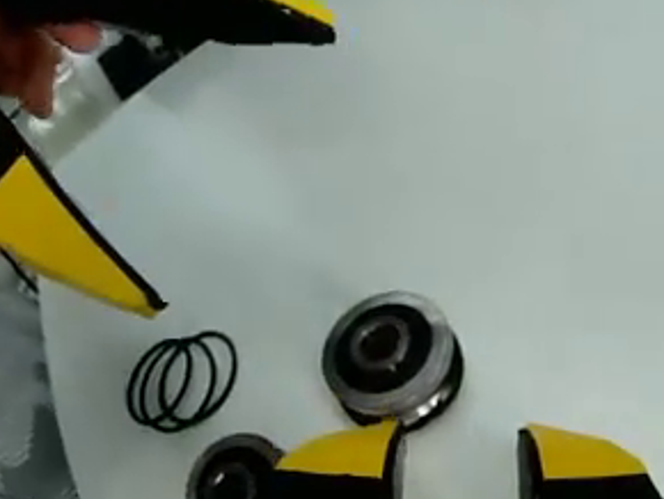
<question>Given pixel (53, 294) and pixel (159, 452), return the one farther from the camera.</question>
<answer>Pixel (53, 294).</answer>
<question>Given pixel (399, 62) and pixel (335, 346), return the one farther from the camera.</question>
<answer>Pixel (399, 62).</answer>
<question>What distance separates pixel (646, 127) from pixel (502, 163)? Roughly is fine.</question>
<answer>7 centimetres.</answer>
<question>Give me the range from the camera to pixel (525, 202). Roughly is fine.</question>
<answer>18 centimetres.</answer>
<question>depth of pixel (646, 127)
Roughly is fine.</question>
<answer>18 centimetres.</answer>
<question>What's the depth of pixel (502, 163) in this frame? Roughly is fine.</question>
<answer>20 centimetres.</answer>
<question>In three-dimensional space, how far apart are pixel (525, 202) and pixel (399, 62)? Roughly is fine.</question>
<answer>17 centimetres.</answer>
<question>Say how far pixel (53, 294) is from pixel (159, 452). Roughly is fine.</question>
<answer>19 centimetres.</answer>
